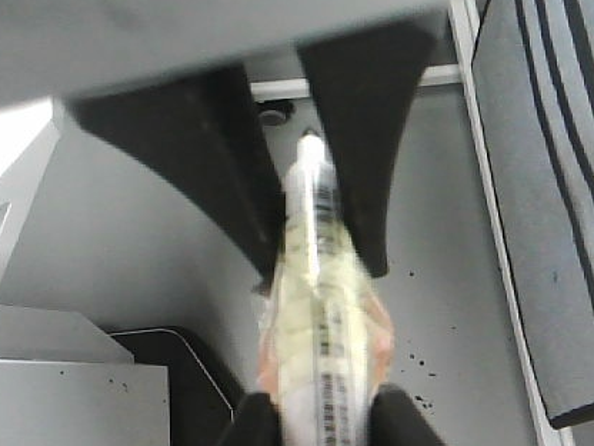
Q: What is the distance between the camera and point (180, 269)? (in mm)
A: 1133 mm.
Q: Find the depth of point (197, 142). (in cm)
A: 11.6 cm.
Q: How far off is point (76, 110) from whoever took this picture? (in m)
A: 0.110 m.
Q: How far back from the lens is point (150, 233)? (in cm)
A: 115.8 cm.
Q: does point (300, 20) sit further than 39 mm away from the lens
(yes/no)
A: Yes.
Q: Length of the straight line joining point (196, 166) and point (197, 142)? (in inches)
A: 0.2 in.
